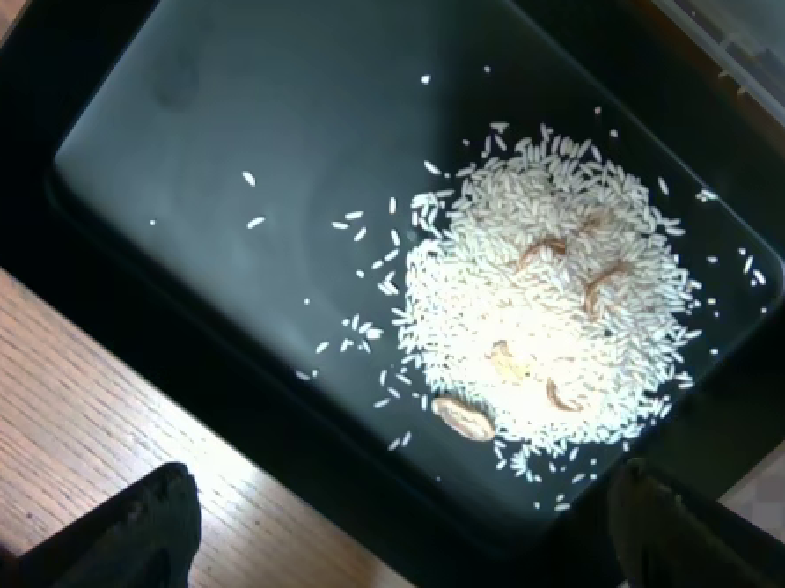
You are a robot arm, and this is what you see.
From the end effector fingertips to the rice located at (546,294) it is 5.3 in.
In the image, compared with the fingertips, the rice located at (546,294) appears higher.
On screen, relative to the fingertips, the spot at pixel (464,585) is lower.
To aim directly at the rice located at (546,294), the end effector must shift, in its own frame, down.
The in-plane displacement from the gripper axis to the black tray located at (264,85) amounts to 1.9 in to the left and 1.9 in up.
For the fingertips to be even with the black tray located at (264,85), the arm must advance 5.8 in.
